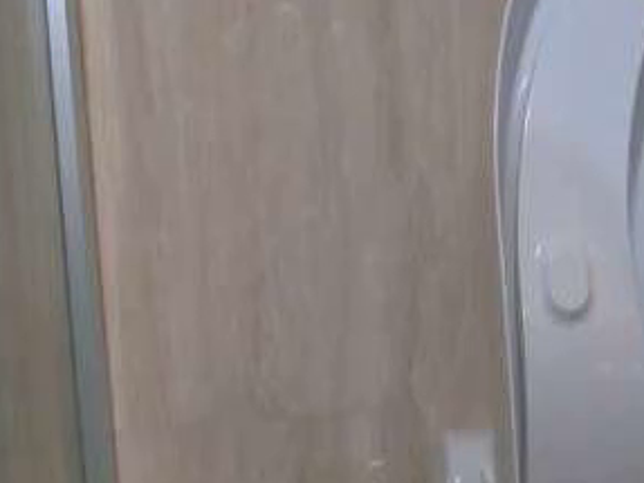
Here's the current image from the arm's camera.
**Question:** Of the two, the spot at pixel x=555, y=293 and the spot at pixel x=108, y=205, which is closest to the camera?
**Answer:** the spot at pixel x=555, y=293

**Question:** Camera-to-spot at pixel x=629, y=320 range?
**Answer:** 51 cm

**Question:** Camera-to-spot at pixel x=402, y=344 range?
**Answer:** 84 cm

